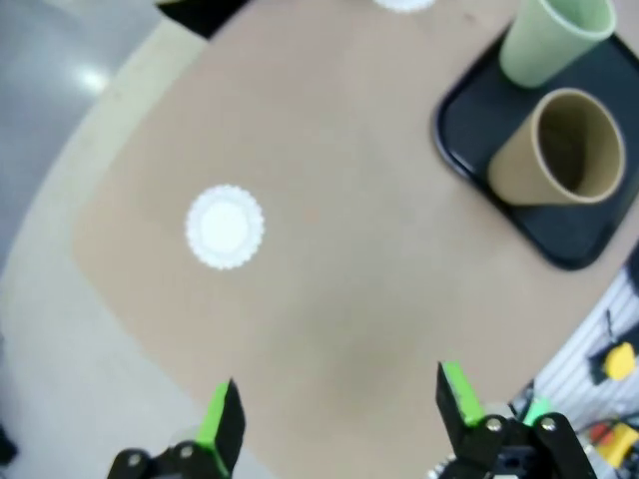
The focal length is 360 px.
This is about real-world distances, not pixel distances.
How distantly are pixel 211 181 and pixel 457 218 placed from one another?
287 millimetres

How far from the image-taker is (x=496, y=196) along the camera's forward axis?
1.187ft

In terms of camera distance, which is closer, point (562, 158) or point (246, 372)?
point (562, 158)

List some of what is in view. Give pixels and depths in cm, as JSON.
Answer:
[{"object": "tan cup", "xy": [559, 151], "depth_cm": 30.0}]

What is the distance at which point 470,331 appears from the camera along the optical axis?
37.6cm

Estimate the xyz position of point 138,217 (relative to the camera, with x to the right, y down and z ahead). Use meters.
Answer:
(-0.238, -0.037, 0.438)

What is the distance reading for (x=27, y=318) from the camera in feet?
5.13

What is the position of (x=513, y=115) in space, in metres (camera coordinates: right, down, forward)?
(0.222, -0.148, 0.357)

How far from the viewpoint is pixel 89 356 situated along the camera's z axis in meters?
1.48

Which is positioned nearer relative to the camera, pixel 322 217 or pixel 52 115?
pixel 322 217

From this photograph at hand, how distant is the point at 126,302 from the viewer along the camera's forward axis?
1.461 ft

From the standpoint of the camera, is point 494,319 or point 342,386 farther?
point 342,386

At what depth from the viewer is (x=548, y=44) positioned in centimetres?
24.6

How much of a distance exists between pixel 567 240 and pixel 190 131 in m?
0.47

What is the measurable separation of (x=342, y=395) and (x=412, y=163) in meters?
0.28

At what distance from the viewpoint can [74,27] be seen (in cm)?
120.0

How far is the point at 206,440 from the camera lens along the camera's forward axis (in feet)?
0.29

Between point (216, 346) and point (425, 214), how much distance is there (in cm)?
29.3
